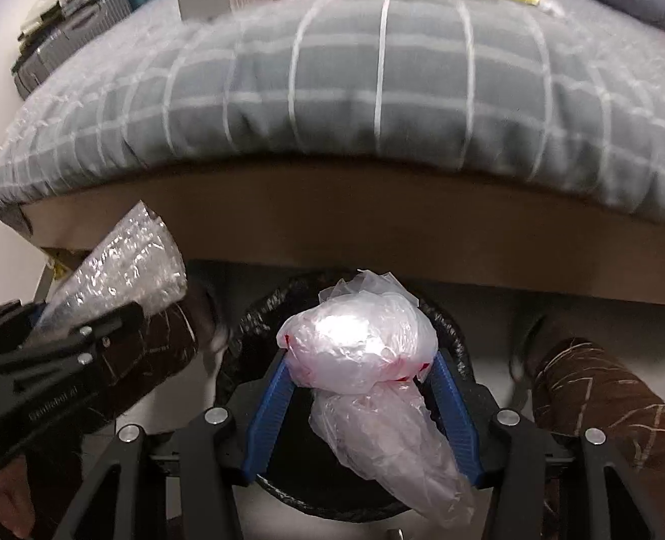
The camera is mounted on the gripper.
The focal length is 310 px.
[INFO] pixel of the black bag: (328, 500)
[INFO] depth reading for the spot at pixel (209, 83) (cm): 16.2
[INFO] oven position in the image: Not in view
